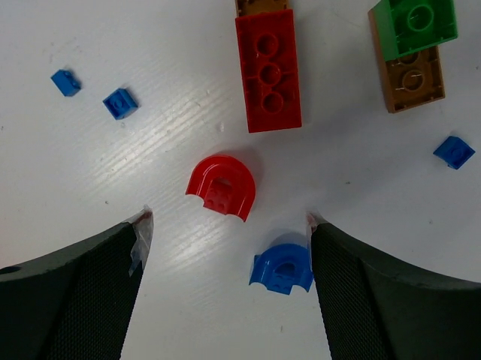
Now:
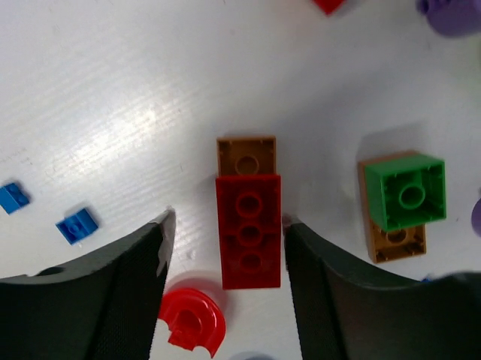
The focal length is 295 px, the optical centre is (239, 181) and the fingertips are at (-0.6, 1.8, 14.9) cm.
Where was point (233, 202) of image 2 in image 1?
[252, 42]
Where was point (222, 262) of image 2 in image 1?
[247, 108]
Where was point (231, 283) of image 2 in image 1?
[256, 126]
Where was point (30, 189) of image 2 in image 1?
[81, 75]
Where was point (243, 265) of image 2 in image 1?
[266, 108]
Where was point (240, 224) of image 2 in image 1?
[259, 65]
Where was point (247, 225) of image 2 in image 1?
[266, 64]
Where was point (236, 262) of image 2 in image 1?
[259, 105]
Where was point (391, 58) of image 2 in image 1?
out of view
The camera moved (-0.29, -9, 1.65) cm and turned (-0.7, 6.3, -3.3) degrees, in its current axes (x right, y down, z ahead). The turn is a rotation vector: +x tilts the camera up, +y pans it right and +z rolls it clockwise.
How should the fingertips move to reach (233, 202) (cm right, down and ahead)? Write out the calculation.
Same point in image 1: (252, 42)
Lens distortion: small
Corrected for the turn = (252, 42) rotated by (0.7, -6.3, 3.3) degrees = (228, 38)
Disparity in y = 38 - 202 = -164 px
Pixels from centre = 38 - 181 = -143 px
Depth = (focal length * move down - pixels from centre * move ahead) / disparity = (295 * (-9) - (-143) * 1.65) / (-164) = (-2655 - (-235.95)) / (-164) = -2419.05 / (-164) = 14.8 cm
Right of the camera = (x - centre x) * depth / focal length = (233 - 239) * 14.8 / 295 = -0.3 cm
Down from the camera = (y - centre y) * depth / focal length = (202 - 181) * 14.8 / 295 = 1.1 cm
Offset = (right, down, depth) - fingertips = (-0.3, 1.1, 14.8) - (-0.6, 1.8, 14.9) = (0.3, -0.7, -0.1) cm
Would closing now pinch that exact spot? maybe
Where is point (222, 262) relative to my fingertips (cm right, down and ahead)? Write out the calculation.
Same point in image 1: (247, 108)
Lens distortion: small
Corrected for the turn = (247, 108) rotated by (0.7, -6.3, 3.3) degrees = (219, 104)
Disparity in y = 104 - 262 = -158 px
Pixels from centre = 104 - 181 = -77 px
Depth = (focal length * move down - pixels from centre * move ahead) / disparity = (295 * (-9) - (-77) * 1.65) / (-158) = (-2655 - (-127.05)) / (-158) = -2527.95 / (-158) = 16.0 cm
Right of the camera = (x - centre x) * depth / focal length = (222 - 239) * 16.0 / 295 = -0.9 cm
Down from the camera = (y - centre y) * depth / focal length = (262 - 181) * 16.0 / 295 = 4.4 cm
Offset = (right, down, depth) - fingertips = (-0.9, 4.4, 16.0) - (-0.6, 1.8, 14.9) = (-0.3, 2.6, 1.1) cm
Would closing now pinch that exact spot? no
